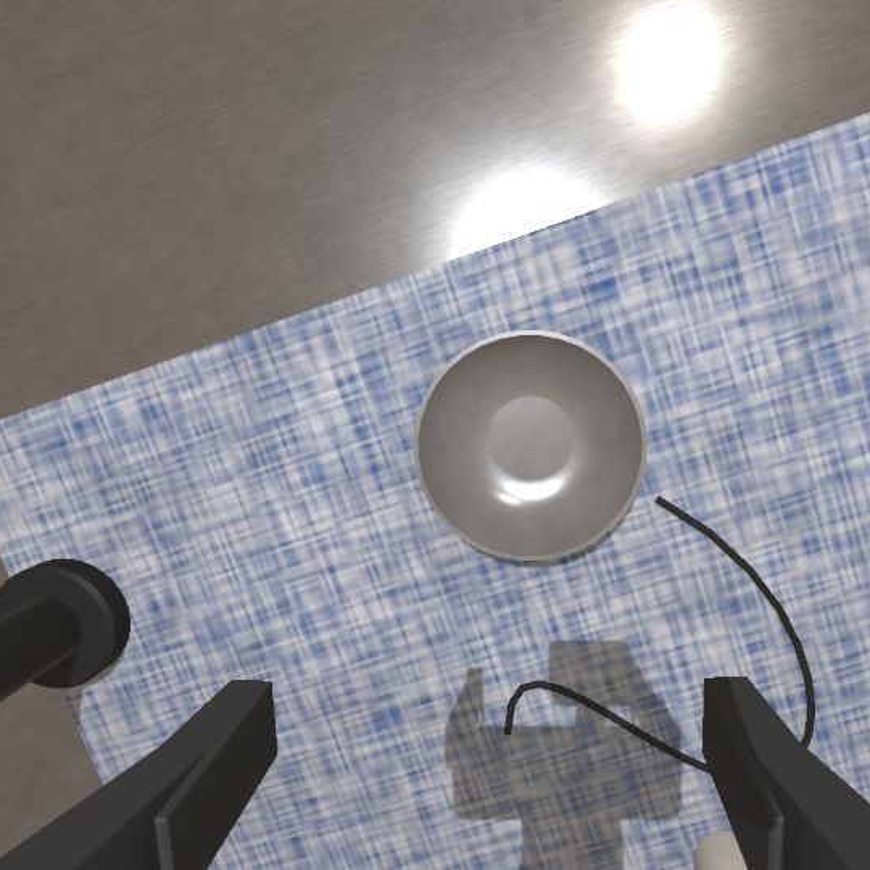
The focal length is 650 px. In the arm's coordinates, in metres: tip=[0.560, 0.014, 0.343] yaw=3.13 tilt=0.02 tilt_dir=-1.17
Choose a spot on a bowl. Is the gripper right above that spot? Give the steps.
Bowl: pixel (530, 445)
Going straight down, the gripper lands at: (530, 442)
Gap right in the image ≈ 0.001 m
Gap up in the image ≈ -0.002 m
Image right, in the arm's axes = (cos(yaw), sin(yaw)) = (cos(3.13), sin(3.13)) = (-1.000, 0.012)
Image up, in the arm's axes = (-sin(yaw), cos(yaw)) = (-0.012, -1.000)
Move = gap right × image right + gap up × image up = 0.001 × (-1.000, 0.012) + (-0.002) × (-0.012, -1.000) = (-0.001, 0.002) m
New position = tip + move = (0.560, 0.014) + (-0.001, 0.002) = (0.559, 0.016) m
Length of the move = √((-0.001)² + 0.002²) = 0.002 m
Lined up (within 0.02 m)? 0.002 < 0.02, so yes
